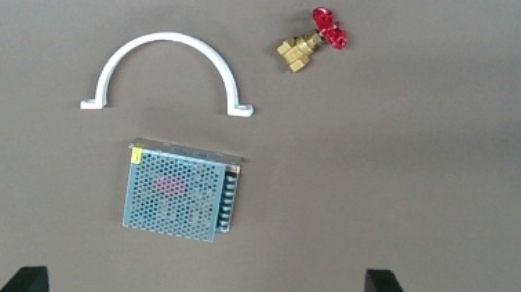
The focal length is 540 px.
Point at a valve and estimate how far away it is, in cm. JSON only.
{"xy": [295, 50], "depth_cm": 59.4}
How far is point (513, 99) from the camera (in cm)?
61.4
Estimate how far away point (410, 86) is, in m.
0.618
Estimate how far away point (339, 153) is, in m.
0.637
